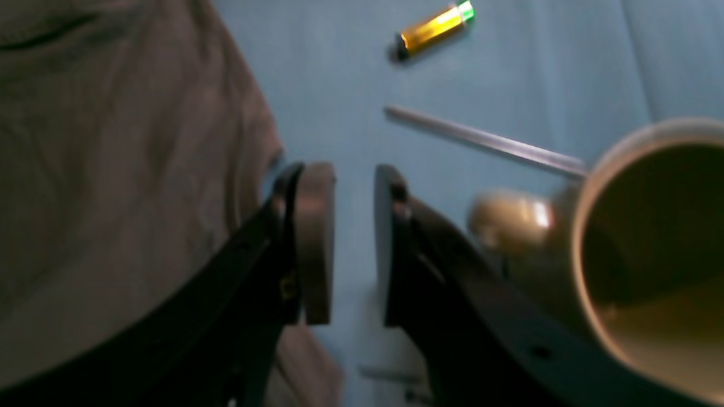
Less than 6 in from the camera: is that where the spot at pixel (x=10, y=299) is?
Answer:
No.
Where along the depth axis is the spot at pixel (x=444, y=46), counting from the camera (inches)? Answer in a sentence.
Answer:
The estimated depth of the spot at pixel (x=444, y=46) from the camera is 9.9 in.
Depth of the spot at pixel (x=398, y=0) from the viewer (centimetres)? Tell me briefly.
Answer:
The depth of the spot at pixel (x=398, y=0) is 25.5 cm.
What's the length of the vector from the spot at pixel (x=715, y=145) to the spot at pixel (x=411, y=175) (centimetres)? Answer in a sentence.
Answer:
The spot at pixel (x=411, y=175) lies at a distance from the spot at pixel (x=715, y=145) of about 13.6 cm.
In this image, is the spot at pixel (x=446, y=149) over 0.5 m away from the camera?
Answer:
No.
